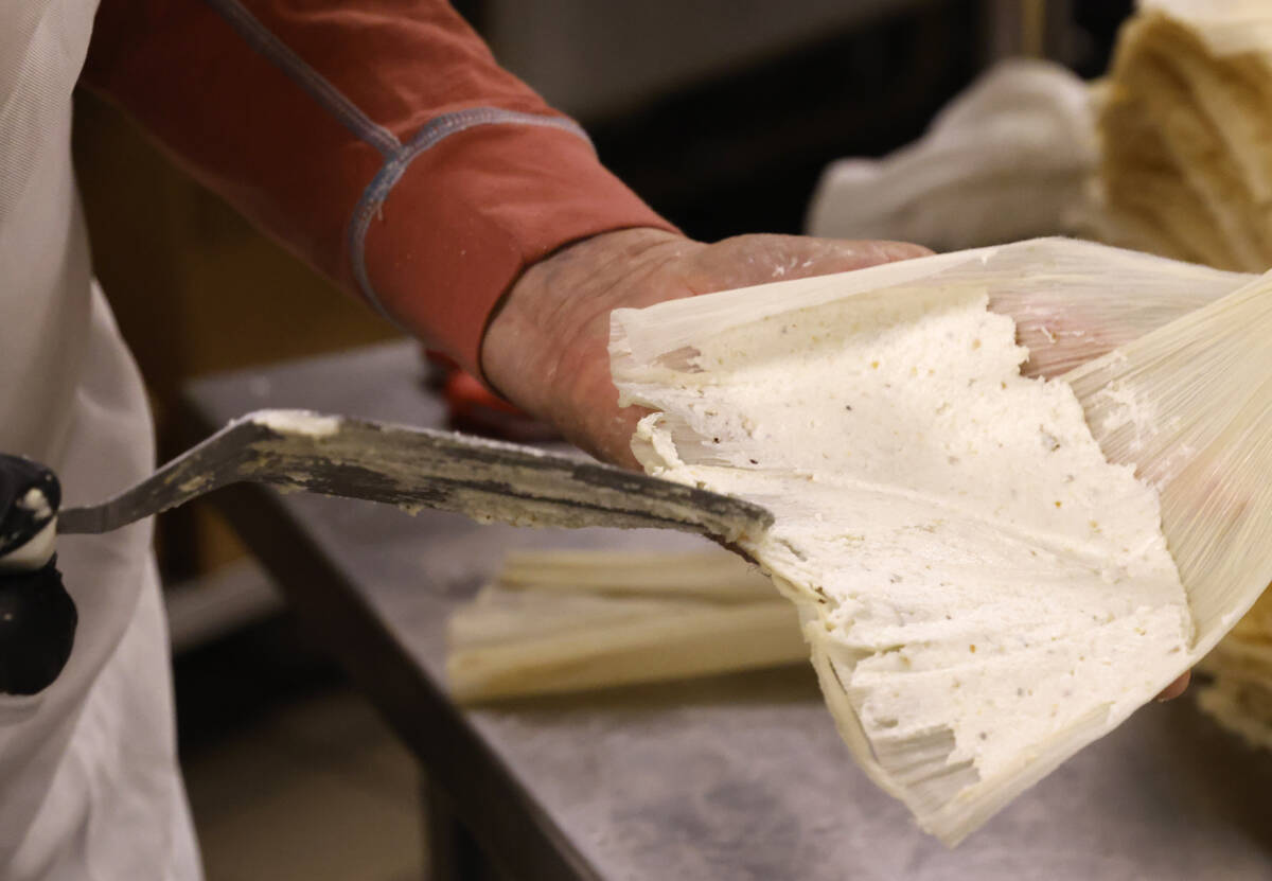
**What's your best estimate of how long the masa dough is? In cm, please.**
Approx. 15.9 centimetres

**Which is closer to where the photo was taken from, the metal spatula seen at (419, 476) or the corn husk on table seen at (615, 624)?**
The metal spatula

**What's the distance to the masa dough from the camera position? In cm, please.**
Approx. 48.1 centimetres

